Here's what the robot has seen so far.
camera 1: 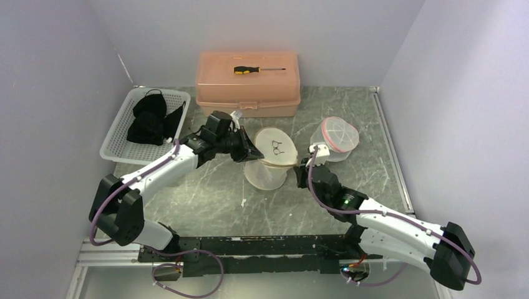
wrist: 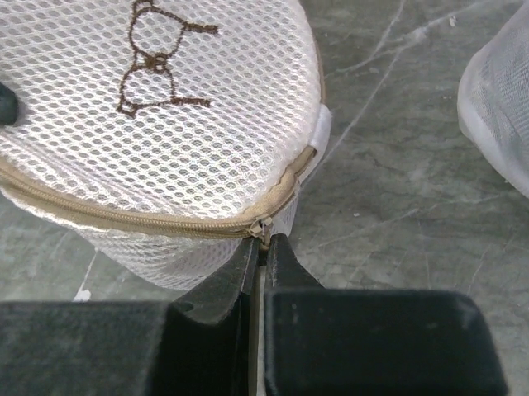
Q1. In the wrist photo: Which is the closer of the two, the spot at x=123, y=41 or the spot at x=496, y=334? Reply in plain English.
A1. I'd say the spot at x=123, y=41.

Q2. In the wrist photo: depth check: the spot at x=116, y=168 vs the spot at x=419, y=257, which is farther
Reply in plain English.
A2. That would be the spot at x=419, y=257.

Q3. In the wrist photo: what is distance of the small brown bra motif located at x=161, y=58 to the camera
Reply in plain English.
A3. Maybe 16.0 centimeters.

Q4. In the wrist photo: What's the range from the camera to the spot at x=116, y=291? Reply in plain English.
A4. Around 30.5 centimeters.

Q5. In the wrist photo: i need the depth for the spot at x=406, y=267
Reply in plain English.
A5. About 26.0 centimeters.

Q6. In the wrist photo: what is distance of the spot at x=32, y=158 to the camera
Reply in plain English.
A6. 14.0 centimeters, roughly.

